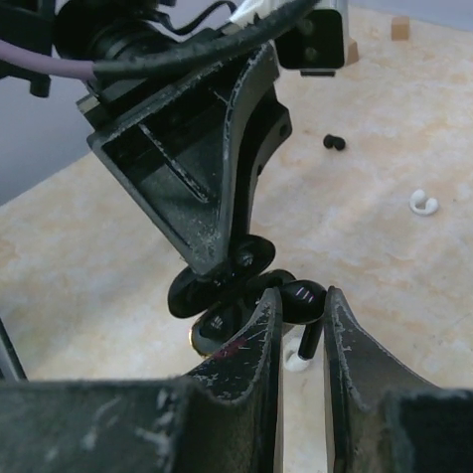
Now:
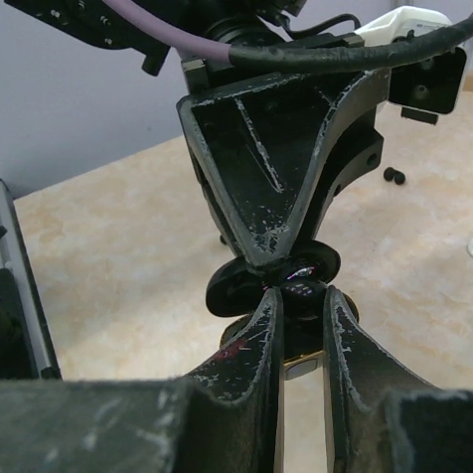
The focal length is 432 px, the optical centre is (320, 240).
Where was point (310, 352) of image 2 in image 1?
moved
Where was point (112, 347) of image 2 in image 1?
[80, 359]
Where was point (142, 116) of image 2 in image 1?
[78, 120]
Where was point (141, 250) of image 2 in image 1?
[96, 259]
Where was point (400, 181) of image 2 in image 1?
[341, 146]
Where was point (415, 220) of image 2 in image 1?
[358, 184]
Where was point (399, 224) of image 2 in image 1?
[343, 191]
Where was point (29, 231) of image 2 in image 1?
out of view
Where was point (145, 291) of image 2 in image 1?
[104, 300]
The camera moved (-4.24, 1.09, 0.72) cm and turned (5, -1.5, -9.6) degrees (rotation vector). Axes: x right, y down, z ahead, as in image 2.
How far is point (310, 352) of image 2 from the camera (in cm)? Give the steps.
Match in image 1: it moved, so can't triangulate
Depth by eye ≈ 15.4 cm
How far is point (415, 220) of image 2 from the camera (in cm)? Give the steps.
Match in image 1: (358, 184)
Lens distortion: small
Corrected for the turn = (358, 184) rotated by (-5, 1.5, 9.6) degrees = (375, 230)
Shift in x = 375 - 415 = -40 px
Pixels from centre = 375 - 320 = 55 px
Depth = (focal length × move right - pixels from centre × move ahead) / shift = (432 × (-4.24) - 55 × 0.72) / (-40) = (-1831.68 - 39.6) / (-40) = -1871.28 / (-40) = 46.8 cm
